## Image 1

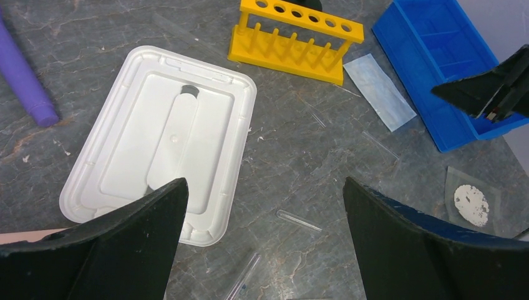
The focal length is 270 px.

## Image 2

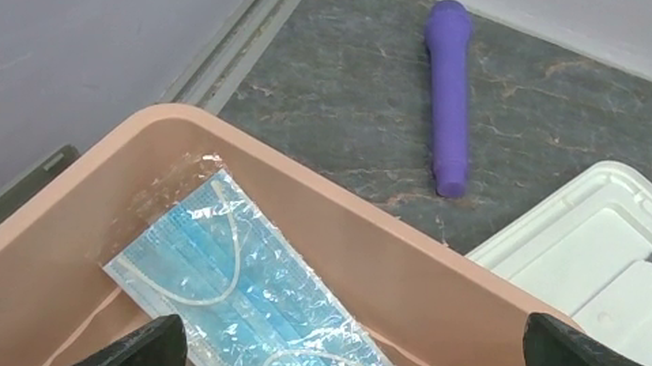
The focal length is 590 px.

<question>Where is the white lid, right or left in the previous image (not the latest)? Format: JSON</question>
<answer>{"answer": "left"}</answer>
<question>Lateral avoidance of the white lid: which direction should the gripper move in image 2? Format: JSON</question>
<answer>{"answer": "left"}</answer>
